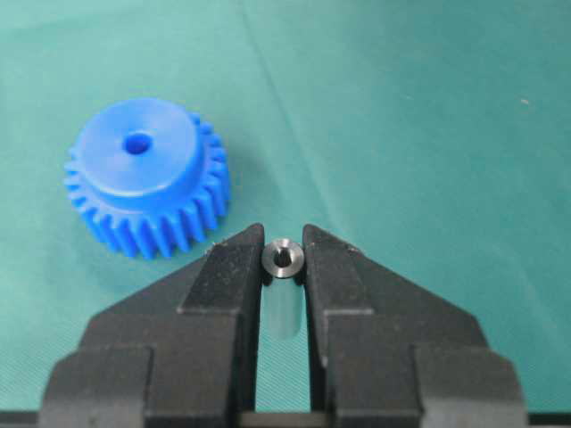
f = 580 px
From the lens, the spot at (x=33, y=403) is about 257mm away.
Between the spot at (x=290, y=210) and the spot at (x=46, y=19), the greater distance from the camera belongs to the spot at (x=46, y=19).
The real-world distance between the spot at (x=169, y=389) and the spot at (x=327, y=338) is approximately 27mm.
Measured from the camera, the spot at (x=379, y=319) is 94mm away.
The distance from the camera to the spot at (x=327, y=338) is 92mm.
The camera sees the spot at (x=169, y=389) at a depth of 79mm.
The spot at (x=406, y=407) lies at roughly 79mm from the camera.
